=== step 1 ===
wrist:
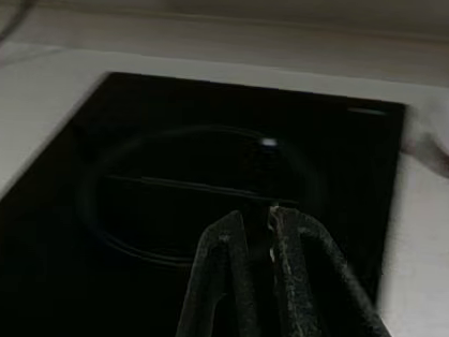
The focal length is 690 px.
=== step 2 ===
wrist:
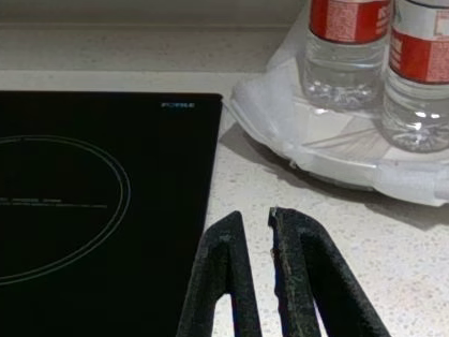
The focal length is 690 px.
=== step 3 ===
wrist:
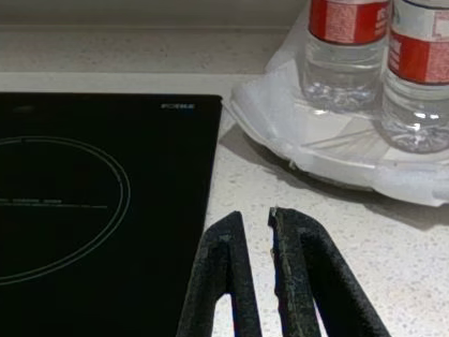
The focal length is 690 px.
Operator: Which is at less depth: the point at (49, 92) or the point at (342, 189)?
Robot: the point at (342, 189)
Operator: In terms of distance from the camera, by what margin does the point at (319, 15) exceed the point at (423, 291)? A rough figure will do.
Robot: 104 mm
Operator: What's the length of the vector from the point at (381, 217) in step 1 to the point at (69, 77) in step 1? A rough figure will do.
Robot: 364 mm
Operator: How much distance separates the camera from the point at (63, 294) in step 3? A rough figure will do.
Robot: 441 mm
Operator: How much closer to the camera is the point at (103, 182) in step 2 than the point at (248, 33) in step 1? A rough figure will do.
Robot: 188 mm
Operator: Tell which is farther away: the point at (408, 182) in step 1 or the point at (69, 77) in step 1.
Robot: the point at (69, 77) in step 1
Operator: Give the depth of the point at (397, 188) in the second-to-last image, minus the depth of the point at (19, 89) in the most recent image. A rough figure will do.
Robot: -192 mm
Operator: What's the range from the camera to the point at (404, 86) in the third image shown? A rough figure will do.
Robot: 505 mm
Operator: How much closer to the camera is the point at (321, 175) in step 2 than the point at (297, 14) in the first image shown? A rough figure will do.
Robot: 194 mm
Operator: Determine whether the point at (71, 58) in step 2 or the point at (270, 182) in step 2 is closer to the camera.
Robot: the point at (270, 182) in step 2
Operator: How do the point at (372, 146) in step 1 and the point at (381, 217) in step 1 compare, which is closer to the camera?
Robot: the point at (381, 217) in step 1
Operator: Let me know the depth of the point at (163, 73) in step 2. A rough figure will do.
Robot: 688 mm
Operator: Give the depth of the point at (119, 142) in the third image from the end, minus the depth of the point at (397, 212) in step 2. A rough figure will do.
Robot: 101 mm
